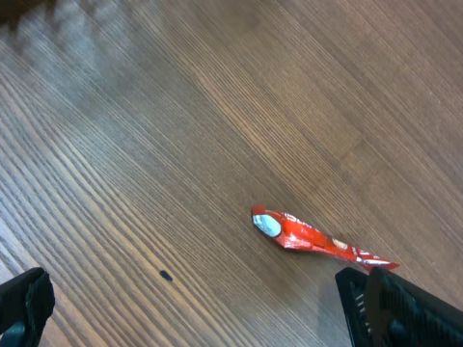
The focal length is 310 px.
Query: How far forward of the tool tip is the red packet, along the tool axis?
A. 0.10 meters
B. 0.17 meters
C. 0.06 meters
D. 0.28 meters
Result: B
Query: need to line the fingers up with the red packet, which way, left or right?
A. left
B. right
Result: B
